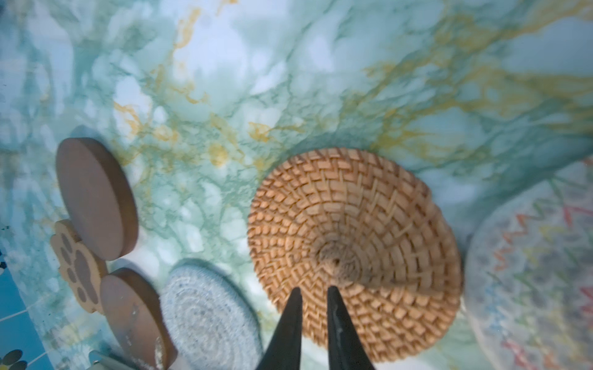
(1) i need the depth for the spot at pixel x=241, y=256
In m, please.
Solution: It's 0.137 metres away.
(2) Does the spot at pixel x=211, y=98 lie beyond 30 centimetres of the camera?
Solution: no
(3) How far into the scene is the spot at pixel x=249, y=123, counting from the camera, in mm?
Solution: It's about 112 millimetres away.
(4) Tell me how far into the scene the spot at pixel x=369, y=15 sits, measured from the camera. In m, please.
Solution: About 0.079 metres.
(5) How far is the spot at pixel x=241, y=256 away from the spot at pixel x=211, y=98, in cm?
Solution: 9.4 centimetres or so.
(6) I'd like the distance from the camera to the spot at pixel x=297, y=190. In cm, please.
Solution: Depth: 10.3 centimetres.
